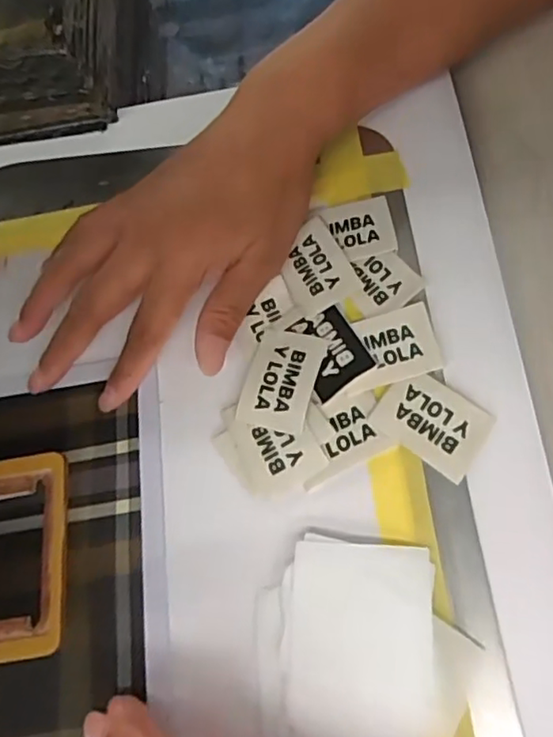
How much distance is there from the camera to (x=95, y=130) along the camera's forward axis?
35.8cm

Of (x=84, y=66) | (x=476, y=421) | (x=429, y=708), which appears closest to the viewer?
(x=429, y=708)

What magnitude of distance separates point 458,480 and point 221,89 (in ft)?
0.856

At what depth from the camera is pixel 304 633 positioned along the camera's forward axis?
0.267m

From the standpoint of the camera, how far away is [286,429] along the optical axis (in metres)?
0.287

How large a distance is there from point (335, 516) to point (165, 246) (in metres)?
0.146

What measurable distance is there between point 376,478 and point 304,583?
0.053m

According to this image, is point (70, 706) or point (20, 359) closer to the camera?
point (70, 706)

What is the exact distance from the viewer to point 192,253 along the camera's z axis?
0.907ft

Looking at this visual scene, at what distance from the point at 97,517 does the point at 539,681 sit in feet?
0.668

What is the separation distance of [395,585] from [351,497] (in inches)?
1.56

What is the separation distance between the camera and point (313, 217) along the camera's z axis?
310mm

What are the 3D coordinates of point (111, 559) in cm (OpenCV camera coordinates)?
(-7.4, 8.4, 29.8)

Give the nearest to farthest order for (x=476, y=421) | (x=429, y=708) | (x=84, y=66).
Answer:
(x=429, y=708) → (x=476, y=421) → (x=84, y=66)

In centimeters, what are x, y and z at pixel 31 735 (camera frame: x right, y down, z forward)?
(-10.2, 15.1, 29.0)

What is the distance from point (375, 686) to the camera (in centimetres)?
25.6

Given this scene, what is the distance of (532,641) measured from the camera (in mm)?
260

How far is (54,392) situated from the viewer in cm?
32.2

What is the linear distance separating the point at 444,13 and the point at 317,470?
0.249 metres

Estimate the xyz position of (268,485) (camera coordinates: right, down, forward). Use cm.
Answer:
(-0.2, 5.1, 28.7)

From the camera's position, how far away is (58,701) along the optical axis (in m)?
0.290

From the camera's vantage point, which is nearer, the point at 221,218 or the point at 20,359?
the point at 221,218

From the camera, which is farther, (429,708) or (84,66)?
(84,66)
